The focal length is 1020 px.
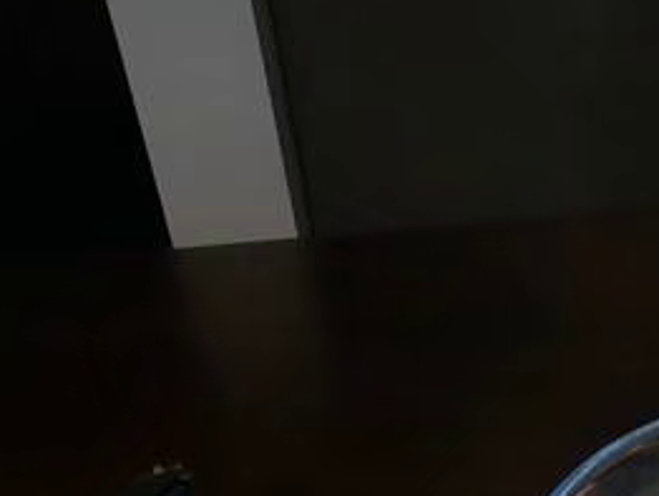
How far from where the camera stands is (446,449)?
1.279 ft

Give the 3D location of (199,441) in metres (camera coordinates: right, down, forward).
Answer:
(-0.055, 0.083, 0.435)

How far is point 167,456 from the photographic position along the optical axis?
42.8 cm

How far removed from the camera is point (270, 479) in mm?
395

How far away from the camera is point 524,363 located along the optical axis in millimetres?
443

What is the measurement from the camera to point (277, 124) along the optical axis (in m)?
1.034

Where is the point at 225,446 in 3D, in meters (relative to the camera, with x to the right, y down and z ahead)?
(-0.044, 0.084, 0.426)

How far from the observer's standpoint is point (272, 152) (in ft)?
3.381

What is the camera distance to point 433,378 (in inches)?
17.55

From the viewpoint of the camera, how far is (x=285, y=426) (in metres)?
0.433

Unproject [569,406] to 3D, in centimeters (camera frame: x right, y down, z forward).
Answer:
(9.7, 6.4, 40.3)

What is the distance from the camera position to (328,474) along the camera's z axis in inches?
15.34
